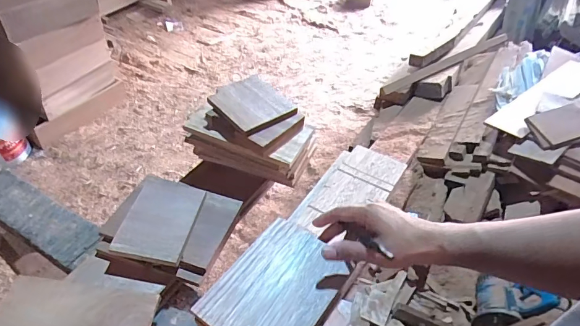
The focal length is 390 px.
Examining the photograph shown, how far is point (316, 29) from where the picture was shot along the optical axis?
104.29 inches

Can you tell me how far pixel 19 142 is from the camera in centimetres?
160.1

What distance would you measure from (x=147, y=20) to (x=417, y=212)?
2.066 m

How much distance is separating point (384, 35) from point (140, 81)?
133.0cm

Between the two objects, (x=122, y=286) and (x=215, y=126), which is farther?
(x=215, y=126)

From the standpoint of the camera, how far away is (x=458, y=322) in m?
1.303

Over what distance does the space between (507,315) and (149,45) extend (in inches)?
87.79

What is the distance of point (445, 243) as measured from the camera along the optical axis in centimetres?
46.9

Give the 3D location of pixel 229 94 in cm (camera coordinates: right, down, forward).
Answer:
(-10.3, -11.7, 66.8)

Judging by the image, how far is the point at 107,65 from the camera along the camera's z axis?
184.9 cm

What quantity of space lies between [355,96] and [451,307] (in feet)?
4.002

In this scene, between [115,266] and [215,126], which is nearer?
[115,266]

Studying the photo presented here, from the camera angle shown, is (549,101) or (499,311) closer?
(499,311)

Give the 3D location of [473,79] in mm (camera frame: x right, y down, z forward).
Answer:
(748, -341, 1601)

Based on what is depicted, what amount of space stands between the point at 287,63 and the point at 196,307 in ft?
6.885

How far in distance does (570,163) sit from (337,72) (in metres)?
1.391

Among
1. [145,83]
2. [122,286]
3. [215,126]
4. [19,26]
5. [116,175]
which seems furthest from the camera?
[145,83]

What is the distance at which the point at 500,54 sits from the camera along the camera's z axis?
1.609m

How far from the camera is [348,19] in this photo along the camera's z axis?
103.24 inches

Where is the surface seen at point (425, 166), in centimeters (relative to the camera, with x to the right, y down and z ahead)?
(49.9, 1.3, 144.8)

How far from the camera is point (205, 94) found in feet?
7.059

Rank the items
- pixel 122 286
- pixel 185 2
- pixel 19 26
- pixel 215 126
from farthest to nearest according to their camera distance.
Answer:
pixel 185 2, pixel 19 26, pixel 215 126, pixel 122 286

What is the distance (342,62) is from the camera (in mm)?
2390
